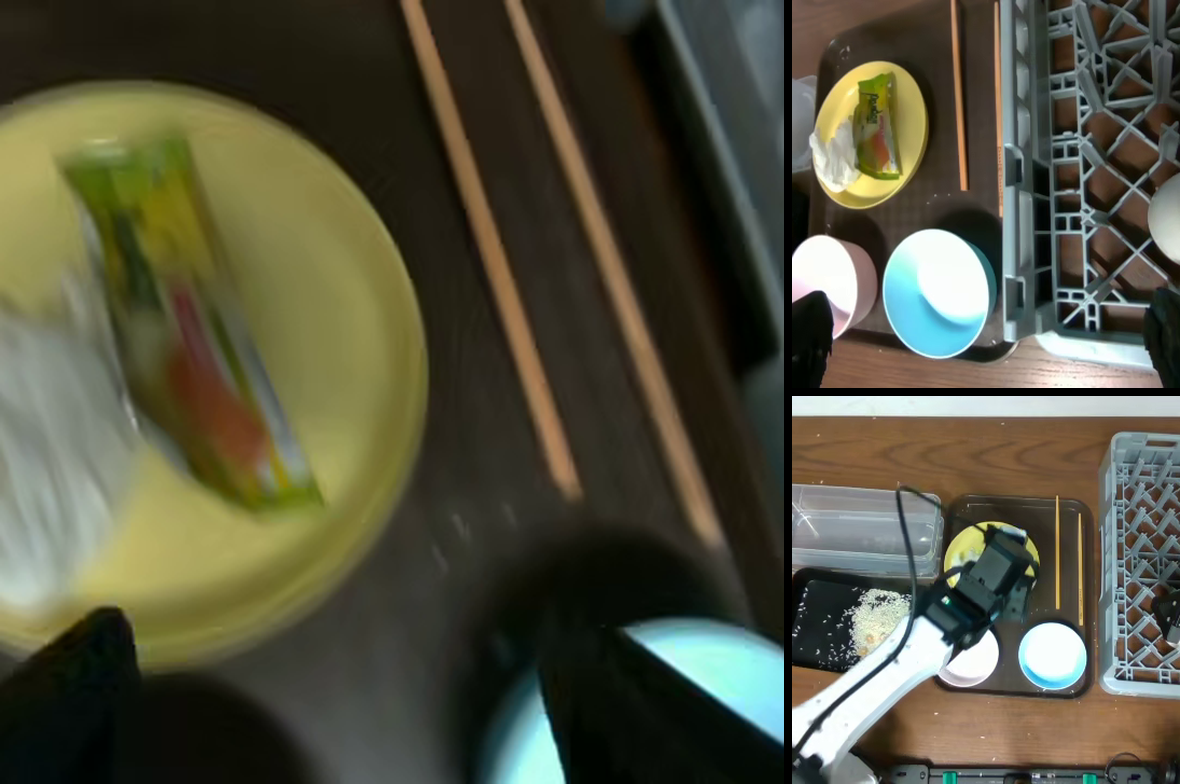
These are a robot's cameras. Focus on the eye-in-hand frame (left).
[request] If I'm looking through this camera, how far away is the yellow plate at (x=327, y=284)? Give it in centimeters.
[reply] around 24.7 cm
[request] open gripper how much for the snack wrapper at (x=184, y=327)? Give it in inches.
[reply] around 1.6 in
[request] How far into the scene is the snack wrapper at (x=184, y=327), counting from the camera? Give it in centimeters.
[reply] around 22.8 cm
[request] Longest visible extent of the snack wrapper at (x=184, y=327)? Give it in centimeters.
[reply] around 13.2 cm
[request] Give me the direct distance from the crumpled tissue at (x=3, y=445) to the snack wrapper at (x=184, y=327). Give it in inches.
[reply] around 2.5 in
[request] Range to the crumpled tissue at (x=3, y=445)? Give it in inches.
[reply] around 8.0 in
